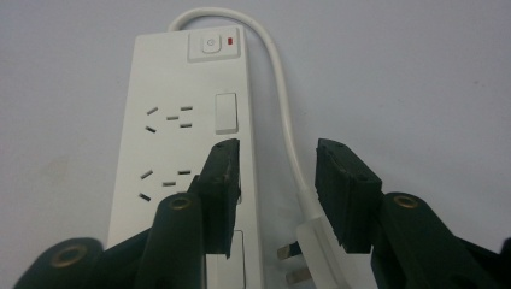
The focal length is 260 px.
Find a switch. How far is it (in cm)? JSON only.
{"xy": [225, 110], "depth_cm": 16.8}
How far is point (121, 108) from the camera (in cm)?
20.4
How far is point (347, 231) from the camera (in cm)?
7.7
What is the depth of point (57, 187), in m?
0.183
